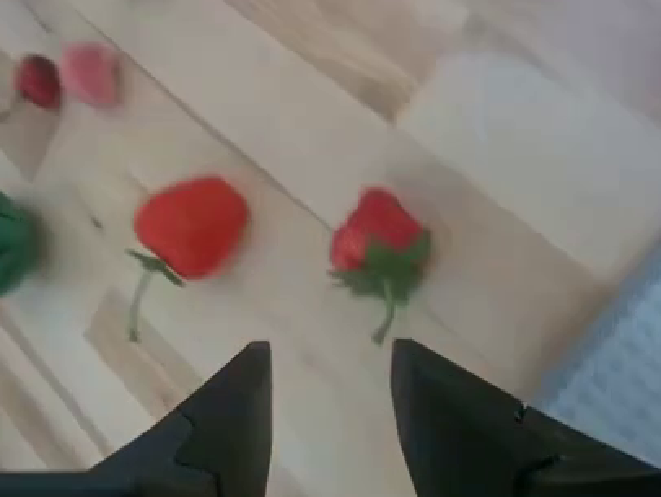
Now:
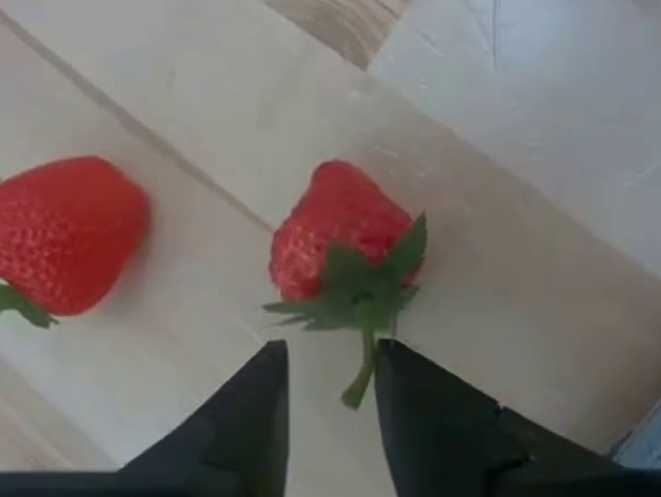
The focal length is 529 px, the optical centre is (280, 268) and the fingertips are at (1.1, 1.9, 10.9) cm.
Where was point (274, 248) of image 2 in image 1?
[333, 243]
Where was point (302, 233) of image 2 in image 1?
[352, 235]
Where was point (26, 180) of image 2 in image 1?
[172, 191]
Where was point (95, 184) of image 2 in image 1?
[215, 196]
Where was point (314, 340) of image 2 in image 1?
[355, 299]
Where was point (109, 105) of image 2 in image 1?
[225, 141]
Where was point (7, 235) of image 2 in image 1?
[161, 226]
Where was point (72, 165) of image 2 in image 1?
[201, 183]
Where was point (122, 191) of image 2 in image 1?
[232, 200]
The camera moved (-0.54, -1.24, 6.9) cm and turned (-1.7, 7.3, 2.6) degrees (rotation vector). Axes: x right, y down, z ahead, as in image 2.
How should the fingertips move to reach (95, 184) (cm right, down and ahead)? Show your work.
Same point in image 1: (215, 196)
Lens distortion: small
With the camera's turn undone = (215, 196) rotated by (1.7, -7.3, -2.6) degrees = (141, 183)
Disparity in x = 141 − 95 = 46 px
Pixels from centre = 141 − 280 = -139 px
Depth = (focal length × move right − pixels from centre × move ahead) ÷ disparity = (529 × (-0.54) − (-139) × 6.9) ÷ 46 = (-285.66 − (-959.1)) ÷ 46 = 673.44 ÷ 46 = 14.6 cm
Right of the camera = (x − centre x) × depth ÷ focal length = (95 − 280) × 14.6 ÷ 529 = -5.1 cm
Down from the camera = (y − centre y) × depth ÷ focal length = (184 − 268) × 14.6 ÷ 529 = -2.3 cm
From the fingertips = (right, down, depth) − fingertips = (-5.1, -2.3, 14.6) − (1.1, 1.9, 10.9) = (-6.2, -4.2, 3.7) cm
Between the fingers? no
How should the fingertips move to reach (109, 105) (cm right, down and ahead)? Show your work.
Same point in image 1: (225, 141)
Lens distortion: small
With the camera's turn undone = (225, 141) rotated by (1.7, -7.3, -2.6) degrees = (149, 125)
Disparity in x = 149 − 109 = 40 px
Pixels from centre = 149 − 280 = -131 px
Depth = (focal length × move right − pixels from centre × move ahead) ÷ disparity = (529 × (-0.54) − (-131) × 6.9) ÷ 40 = (-285.66 − (-903.9)) ÷ 40 = 618.24 ÷ 40 = 15.5 cm
Right of the camera = (x − centre x) × depth ÷ focal length = (109 − 280) × 15.5 ÷ 529 = -5.0 cm
Down from the camera = (y − centre y) × depth ÷ focal length = (105 − 268) × 15.5 ÷ 529 = -4.8 cm
From the fingertips = (right, down, depth) − fingertips = (-5.0, -4.8, 15.5) − (1.1, 1.9, 10.9) = (-6.1, -6.7, 4.6) cm
Between the fingers? no
